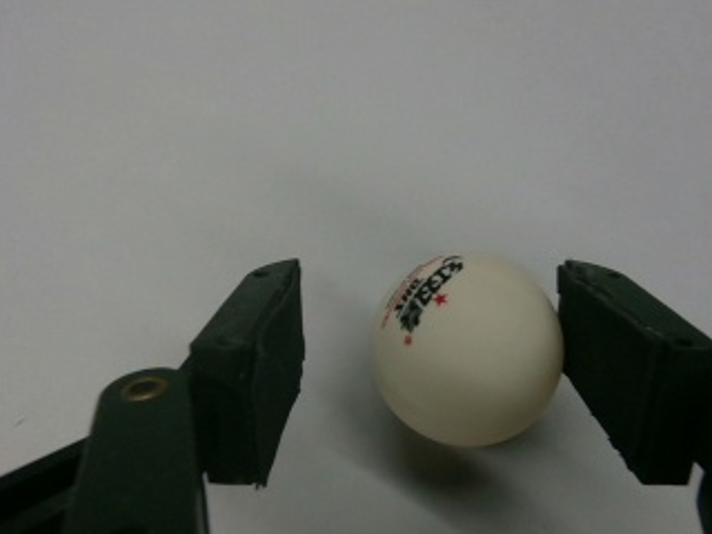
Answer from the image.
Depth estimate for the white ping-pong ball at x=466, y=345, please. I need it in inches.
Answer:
3.4 in
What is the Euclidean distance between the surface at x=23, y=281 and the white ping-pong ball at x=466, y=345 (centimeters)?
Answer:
11.9 cm
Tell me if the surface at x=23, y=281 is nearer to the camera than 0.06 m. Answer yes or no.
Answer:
no
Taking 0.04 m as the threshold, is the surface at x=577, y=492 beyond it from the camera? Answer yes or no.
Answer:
yes
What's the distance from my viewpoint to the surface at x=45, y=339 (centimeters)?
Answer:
12.7 cm
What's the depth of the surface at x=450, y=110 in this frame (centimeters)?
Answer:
15.8 cm
